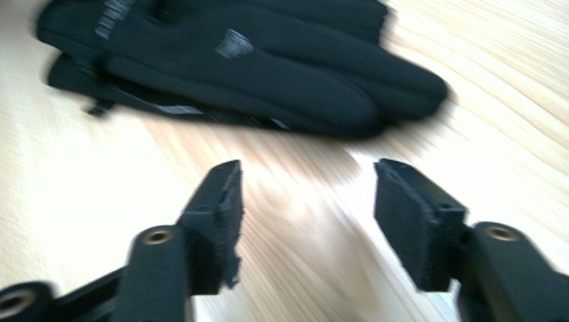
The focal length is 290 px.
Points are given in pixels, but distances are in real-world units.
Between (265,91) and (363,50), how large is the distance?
0.177 ft

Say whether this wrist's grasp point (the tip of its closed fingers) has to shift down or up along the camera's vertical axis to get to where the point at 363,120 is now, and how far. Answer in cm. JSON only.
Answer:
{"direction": "up", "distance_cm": 2.5}

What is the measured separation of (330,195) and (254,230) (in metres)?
0.04

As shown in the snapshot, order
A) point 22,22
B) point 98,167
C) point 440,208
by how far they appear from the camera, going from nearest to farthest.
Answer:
point 440,208 < point 98,167 < point 22,22

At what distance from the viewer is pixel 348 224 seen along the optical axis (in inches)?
4.73

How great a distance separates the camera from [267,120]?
146 millimetres

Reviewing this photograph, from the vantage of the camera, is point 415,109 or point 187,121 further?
point 187,121

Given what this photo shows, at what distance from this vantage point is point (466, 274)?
0.07 metres

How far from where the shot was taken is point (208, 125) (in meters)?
0.15

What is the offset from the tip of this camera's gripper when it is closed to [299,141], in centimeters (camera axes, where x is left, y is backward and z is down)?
(0.1, -3.0, -1.6)

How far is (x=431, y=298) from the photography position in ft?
0.34

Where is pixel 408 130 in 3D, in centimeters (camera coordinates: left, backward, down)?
(-6.1, -14.2, -1.5)

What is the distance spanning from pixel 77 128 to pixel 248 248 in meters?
0.12

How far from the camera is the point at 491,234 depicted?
6.3cm

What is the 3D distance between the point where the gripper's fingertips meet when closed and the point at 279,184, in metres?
0.02

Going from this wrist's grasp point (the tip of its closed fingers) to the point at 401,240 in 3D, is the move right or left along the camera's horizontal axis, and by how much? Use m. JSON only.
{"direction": "right", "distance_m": 0.024}

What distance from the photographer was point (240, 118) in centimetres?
14.5

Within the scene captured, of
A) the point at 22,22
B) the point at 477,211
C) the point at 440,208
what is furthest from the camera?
the point at 22,22

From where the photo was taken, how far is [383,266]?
11.1 centimetres

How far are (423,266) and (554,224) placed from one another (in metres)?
0.09

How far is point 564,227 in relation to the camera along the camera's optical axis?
0.376ft

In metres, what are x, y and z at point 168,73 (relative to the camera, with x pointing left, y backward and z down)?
(0.056, -0.141, -0.043)

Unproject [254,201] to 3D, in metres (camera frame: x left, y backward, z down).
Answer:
(0.013, -0.127, 0.018)

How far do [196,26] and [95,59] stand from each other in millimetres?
55

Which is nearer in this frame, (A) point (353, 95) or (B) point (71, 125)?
(A) point (353, 95)

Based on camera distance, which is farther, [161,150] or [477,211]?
[161,150]
